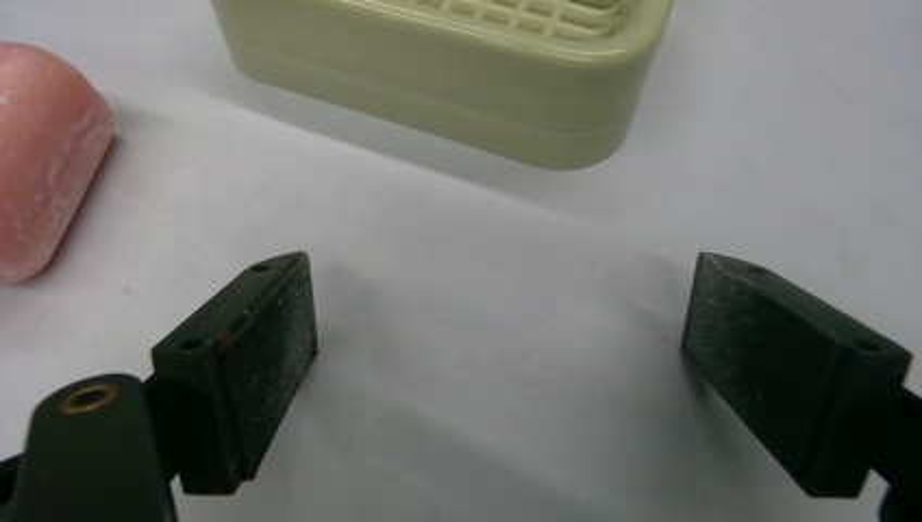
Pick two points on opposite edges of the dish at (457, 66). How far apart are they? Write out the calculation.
Real span ≈ 10.4 cm
Edge pixels: (266, 84), (644, 84)
Span in the image = 644 - 266 = 378 px
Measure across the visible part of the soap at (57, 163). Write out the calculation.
Real span ≈ 4.4 cm
Edge pixels: (57, 57), (57, 249)
Span in the image = 249 - 57 = 192 px
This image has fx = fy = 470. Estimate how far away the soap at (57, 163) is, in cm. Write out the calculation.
Depth = focal length * real span / span in the image = 470 * 4.4 / 192 = 10.8 cm
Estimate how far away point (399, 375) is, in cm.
9.9
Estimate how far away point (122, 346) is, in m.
0.102
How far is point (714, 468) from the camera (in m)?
0.092
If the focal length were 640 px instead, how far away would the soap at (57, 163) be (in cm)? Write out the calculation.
Depth = focal length * real span / span in the image = 640 * 4.4 / 192 = 14.7 cm
